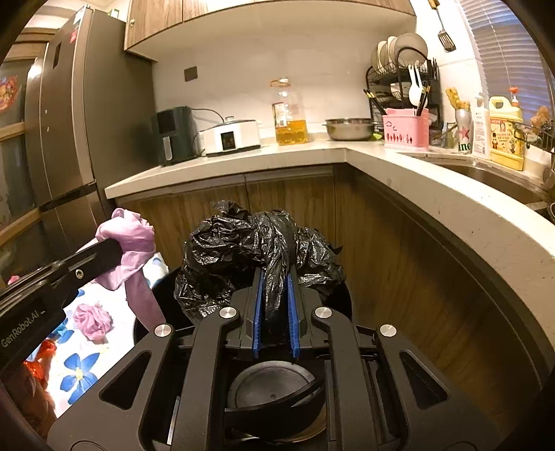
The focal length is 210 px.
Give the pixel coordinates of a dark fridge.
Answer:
(69, 121)

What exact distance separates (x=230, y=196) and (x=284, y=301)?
0.652 meters

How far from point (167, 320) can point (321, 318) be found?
0.228 m

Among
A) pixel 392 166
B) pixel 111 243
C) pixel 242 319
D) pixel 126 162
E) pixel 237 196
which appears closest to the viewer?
pixel 242 319

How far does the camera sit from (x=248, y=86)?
1032 millimetres

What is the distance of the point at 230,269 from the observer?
4.27 inches

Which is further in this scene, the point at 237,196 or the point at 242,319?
the point at 237,196

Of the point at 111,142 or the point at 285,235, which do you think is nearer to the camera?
the point at 285,235

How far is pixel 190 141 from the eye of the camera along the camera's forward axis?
1006mm

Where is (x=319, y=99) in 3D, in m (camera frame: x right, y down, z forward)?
(0.256, -0.699, 1.049)

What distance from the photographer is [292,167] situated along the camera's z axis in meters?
0.673

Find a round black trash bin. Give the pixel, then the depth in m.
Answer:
(158, 291), 0.219 m

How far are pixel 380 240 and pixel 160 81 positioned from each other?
1476 millimetres

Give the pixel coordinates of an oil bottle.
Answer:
[290, 115]

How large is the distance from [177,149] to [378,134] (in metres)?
1.055

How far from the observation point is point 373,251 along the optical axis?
1.763 feet

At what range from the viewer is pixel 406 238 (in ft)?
1.137

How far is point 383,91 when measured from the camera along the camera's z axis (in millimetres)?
895

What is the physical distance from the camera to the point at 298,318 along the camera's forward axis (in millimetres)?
72

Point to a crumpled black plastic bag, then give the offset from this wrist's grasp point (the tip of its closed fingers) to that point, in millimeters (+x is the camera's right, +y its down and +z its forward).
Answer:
(243, 243), offset (-18, -24, -17)

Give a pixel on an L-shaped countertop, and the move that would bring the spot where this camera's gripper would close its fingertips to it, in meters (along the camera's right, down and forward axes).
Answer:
[399, 170], offset (0.201, -0.118, 0.163)

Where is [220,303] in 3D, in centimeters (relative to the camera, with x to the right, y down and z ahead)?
(-2.9, 4.4, 10.4)
